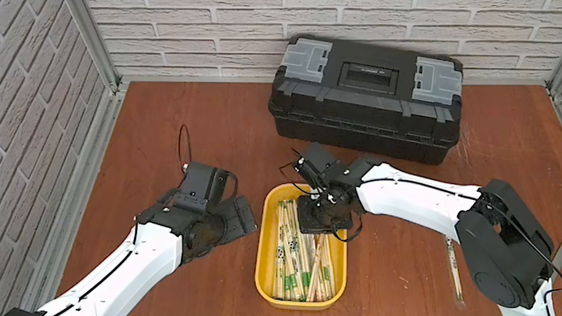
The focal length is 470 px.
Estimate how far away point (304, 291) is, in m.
0.86
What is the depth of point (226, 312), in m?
0.86
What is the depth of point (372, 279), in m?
0.90
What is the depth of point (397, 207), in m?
0.64
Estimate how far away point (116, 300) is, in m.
0.48
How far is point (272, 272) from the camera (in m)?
0.90
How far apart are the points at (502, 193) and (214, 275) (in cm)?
57.9
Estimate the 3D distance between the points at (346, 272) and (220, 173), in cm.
30.8
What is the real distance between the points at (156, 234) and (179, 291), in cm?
34.9
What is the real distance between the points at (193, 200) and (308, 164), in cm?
19.9
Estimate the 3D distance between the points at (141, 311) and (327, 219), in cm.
38.8
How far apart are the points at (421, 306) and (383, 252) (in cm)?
12.3
